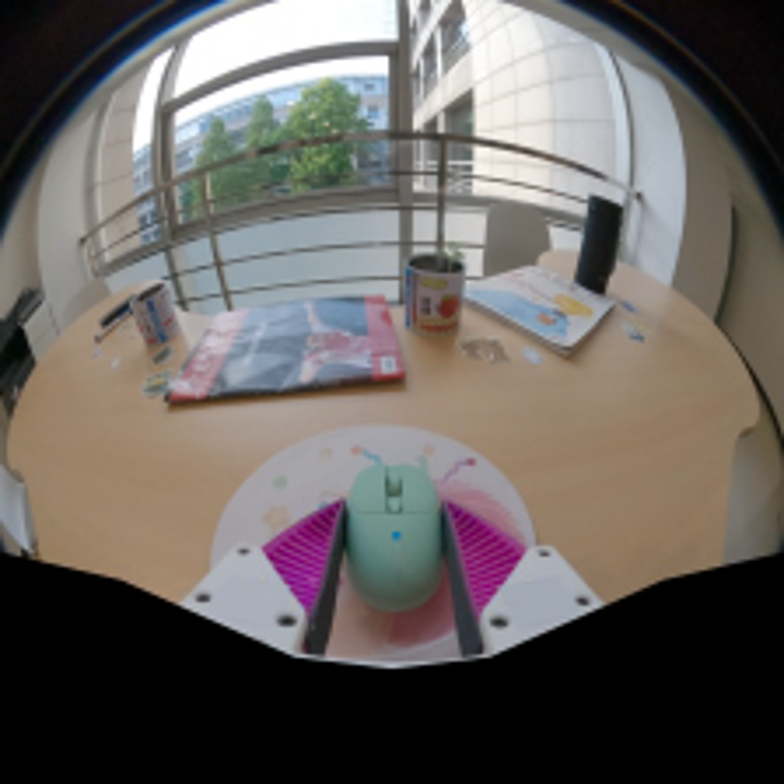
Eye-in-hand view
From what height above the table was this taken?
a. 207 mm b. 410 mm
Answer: a
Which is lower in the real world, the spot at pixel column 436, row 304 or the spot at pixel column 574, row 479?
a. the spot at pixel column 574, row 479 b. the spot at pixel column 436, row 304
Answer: a
